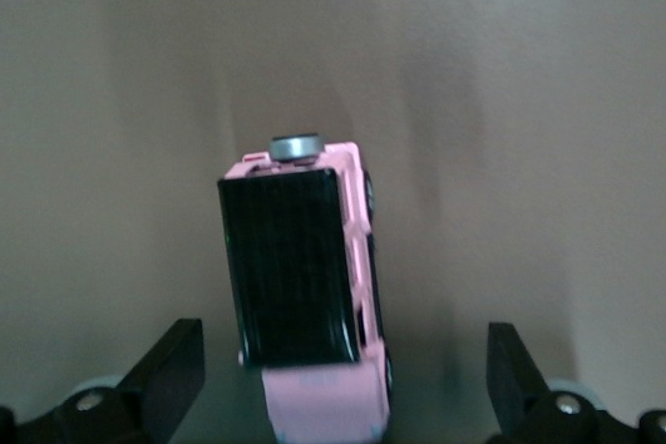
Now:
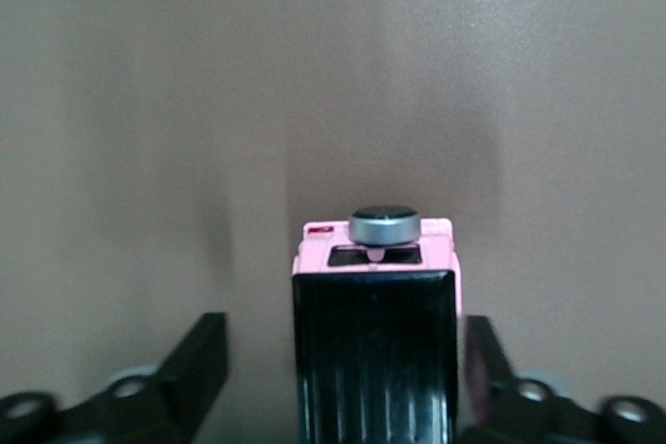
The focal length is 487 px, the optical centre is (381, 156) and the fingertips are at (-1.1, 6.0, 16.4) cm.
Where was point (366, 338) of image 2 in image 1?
[272, 223]
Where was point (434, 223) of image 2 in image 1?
[344, 148]
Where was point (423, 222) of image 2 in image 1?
[334, 145]
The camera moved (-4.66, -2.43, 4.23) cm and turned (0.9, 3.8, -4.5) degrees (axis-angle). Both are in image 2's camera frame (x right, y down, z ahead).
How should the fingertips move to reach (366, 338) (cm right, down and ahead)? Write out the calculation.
Match in image 1: (272, 223)
Lens distortion: small
With the camera's turn undone = (272, 223) rotated by (-0.9, -3.8, 4.5) degrees = (232, 222)
Shift in x = 232 - 366 = -134 px
Pixels from centre = 232 - 381 = -149 px
Depth = (focal length × move right - pixels from centre × move ahead) / shift = (487 × (-4.66) - (-149) × 4.23) / (-134) = (-2269.42 - (-630.27)) / (-134) = -1639.15 / (-134) = 12.2 cm
Right of the camera = (x - centre x) × depth / focal length = (366 - 381) × 12.2 / 487 = -0.4 cm
Down from the camera = (y - centre y) × depth / focal length = (338 - 156) × 12.2 / 487 = 4.6 cm
From the fingertips = (right, down, depth) - fingertips = (-0.4, 4.6, 12.2) - (-1.1, 6.0, 16.4) = (0.7, -1.4, -4.2) cm
Between the fingers? no
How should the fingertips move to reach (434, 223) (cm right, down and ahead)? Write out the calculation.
Match in image 1: (344, 148)
Lens distortion: small
With the camera's turn undone = (344, 148) rotated by (-0.9, -3.8, 4.5) degrees = (312, 151)
Shift in x = 312 - 434 = -122 px
Pixels from centre = 312 - 381 = -69 px
Depth = (focal length × move right - pixels from centre × move ahead) / shift = (487 × (-4.66) - (-69) × 4.23) / (-122) = (-2269.42 - (-291.87)) / (-122) = -1977.55 / (-122) = 16.2 cm
Right of the camera = (x - centre x) × depth / focal length = (434 - 381) × 16.2 / 487 = 1.8 cm
Down from the camera = (y - centre y) × depth / focal length = (223 - 156) × 16.2 / 487 = 2.2 cm
From the fingertips = (right, down, depth) - fingertips = (1.8, 2.2, 16.2) - (-1.1, 6.0, 16.4) = (2.9, -3.8, -0.2) cm
Between the fingers? no
